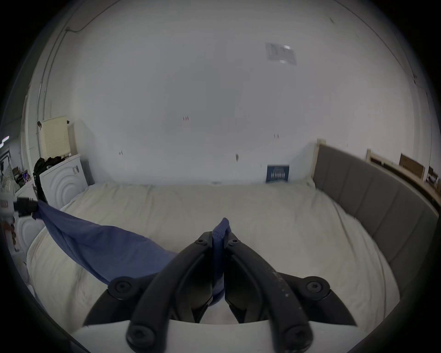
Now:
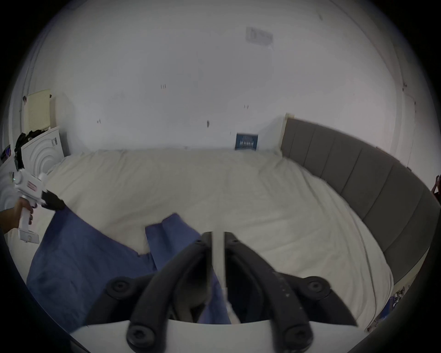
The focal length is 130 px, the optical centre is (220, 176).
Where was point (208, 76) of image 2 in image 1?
[233, 105]
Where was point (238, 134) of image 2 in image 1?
[268, 166]
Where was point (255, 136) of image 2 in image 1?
[287, 166]
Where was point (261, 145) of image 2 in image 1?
[292, 176]
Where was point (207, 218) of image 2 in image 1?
hidden
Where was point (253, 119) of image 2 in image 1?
[283, 148]
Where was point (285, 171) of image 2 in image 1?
[320, 211]
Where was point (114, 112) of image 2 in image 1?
[136, 145]
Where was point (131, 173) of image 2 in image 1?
[161, 221]
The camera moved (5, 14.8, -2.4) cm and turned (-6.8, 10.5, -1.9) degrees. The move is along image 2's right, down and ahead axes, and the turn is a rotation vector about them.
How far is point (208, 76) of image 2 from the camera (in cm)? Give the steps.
Match in image 1: (233, 105)
Lens distortion: too large to triangulate
Estimated depth ≈ 72.9 cm
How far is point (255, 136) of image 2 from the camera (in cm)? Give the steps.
Match in image 1: (287, 166)
Lens distortion: too large to triangulate
Estimated depth ≈ 99.2 cm
